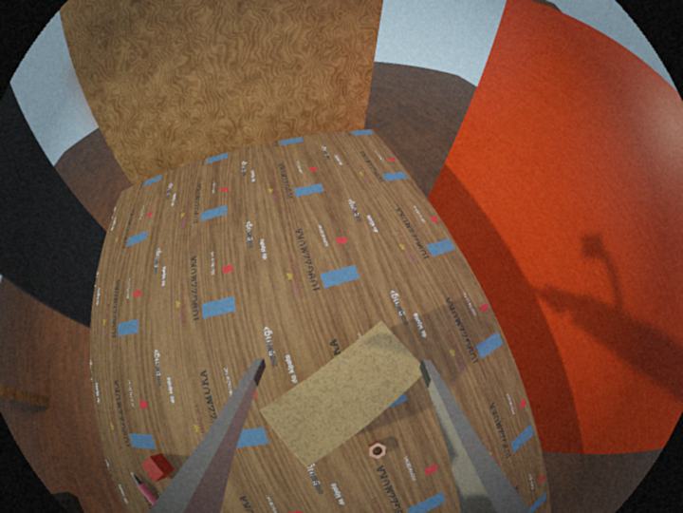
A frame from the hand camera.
Query: The box at (343, 395): less than 9 centimeters from camera?
Result: no
Query: The nut at (378, 454): less than 10 centimeters from camera?
Result: no
Query: The spot at pixel (161, 62): less than 11 centimeters from camera?
Result: no
Query: The spot at pixel (299, 10): less than 9.9 centimeters from camera?
Result: no
Query: The spot at pixel (387, 182): less than 20 centimeters from camera?
Result: no
Query: The spot at pixel (376, 103): less than 400 centimeters from camera?
Result: yes
Query: Checking: how far is the box at (343, 395) from the nut at (378, 454), in cm?
Result: about 10.2 centimeters
